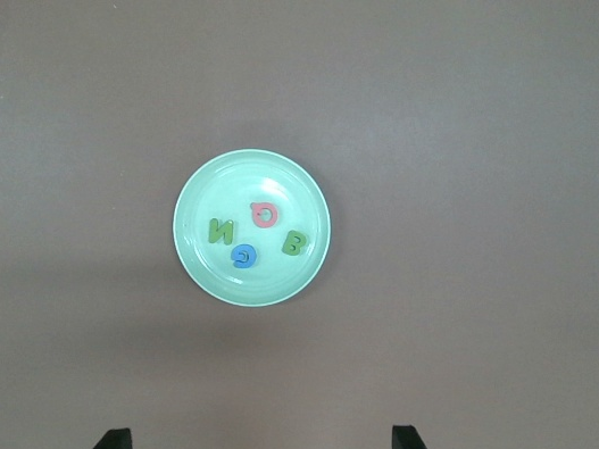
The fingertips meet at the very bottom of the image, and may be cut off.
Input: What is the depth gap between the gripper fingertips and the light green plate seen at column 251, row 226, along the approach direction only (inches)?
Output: Roughly 16.6 in.
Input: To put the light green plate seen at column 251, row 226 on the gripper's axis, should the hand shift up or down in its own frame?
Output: Up.
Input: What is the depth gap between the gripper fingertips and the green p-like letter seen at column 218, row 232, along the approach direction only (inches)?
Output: Roughly 16.6 in.
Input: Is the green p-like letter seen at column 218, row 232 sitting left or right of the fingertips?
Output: Left.
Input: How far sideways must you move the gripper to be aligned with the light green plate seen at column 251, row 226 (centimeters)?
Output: 3.7 cm left.
